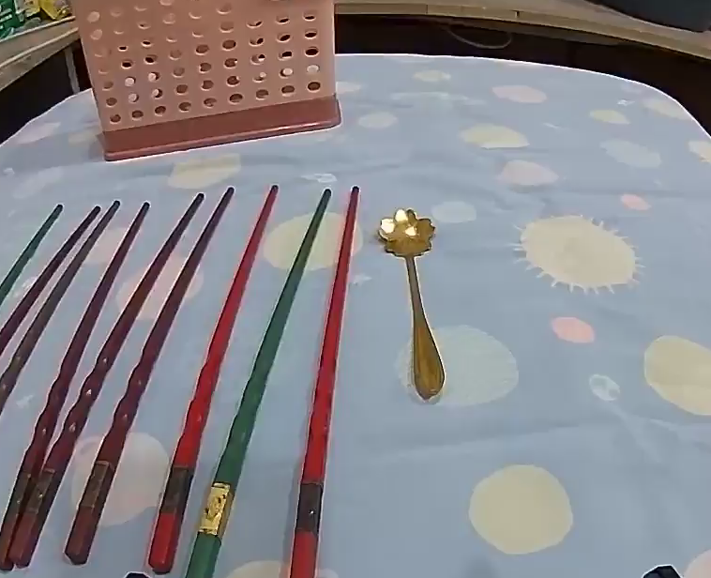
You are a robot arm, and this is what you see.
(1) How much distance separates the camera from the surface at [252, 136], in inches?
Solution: I'd estimate 17 inches.
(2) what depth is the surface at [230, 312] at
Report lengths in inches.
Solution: Its depth is about 10 inches.
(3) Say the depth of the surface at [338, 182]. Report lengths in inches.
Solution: Approximately 14 inches.
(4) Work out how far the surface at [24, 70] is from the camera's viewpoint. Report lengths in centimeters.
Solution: Roughly 57 centimeters.
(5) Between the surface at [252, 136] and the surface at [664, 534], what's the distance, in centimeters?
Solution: Approximately 37 centimeters.
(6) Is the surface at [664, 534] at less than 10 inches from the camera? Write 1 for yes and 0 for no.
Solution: 1
